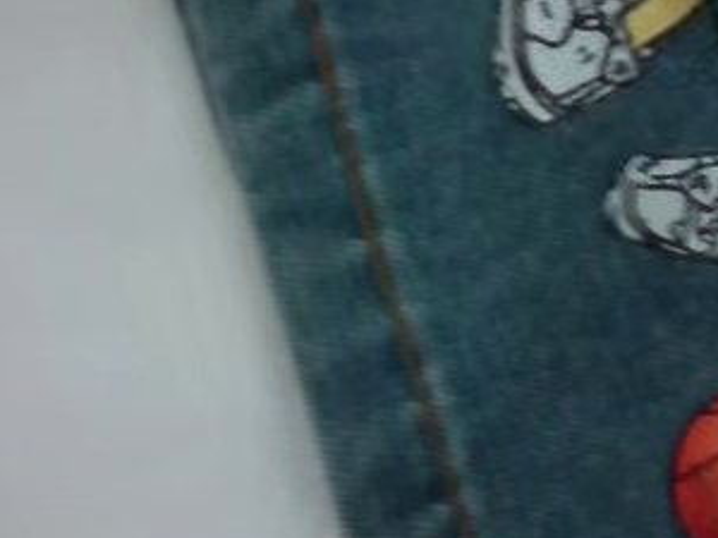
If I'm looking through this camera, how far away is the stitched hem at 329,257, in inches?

7.8 in

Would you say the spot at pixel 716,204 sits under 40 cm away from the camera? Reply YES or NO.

YES

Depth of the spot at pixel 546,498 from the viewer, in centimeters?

19.7 cm

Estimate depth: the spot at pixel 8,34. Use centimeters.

20.4 cm

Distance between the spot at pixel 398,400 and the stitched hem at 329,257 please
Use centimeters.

2.2 cm

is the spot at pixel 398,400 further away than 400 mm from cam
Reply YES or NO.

NO

